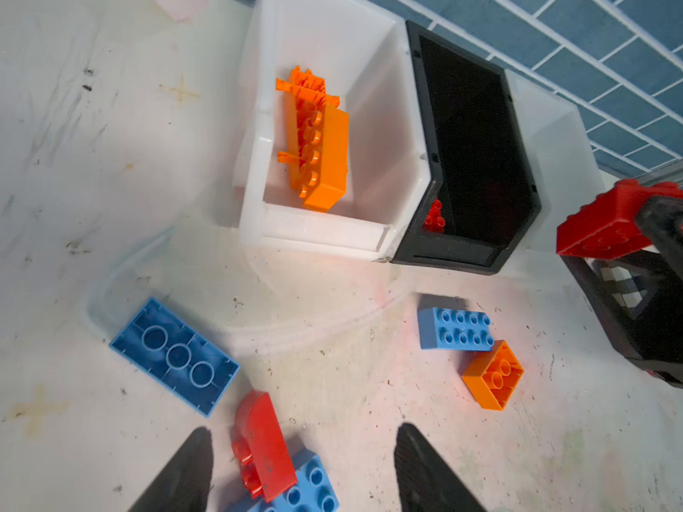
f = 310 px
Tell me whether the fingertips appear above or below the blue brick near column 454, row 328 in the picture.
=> below
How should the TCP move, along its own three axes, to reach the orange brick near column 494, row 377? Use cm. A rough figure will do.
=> 17 to the right; 12 down; 13 forward
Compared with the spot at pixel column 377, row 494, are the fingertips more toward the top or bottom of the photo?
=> top
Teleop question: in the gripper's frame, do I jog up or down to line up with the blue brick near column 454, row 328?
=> down
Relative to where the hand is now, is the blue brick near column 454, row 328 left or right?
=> right
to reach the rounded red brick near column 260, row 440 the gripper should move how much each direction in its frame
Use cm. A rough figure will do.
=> 2 to the left; 8 down; 5 forward
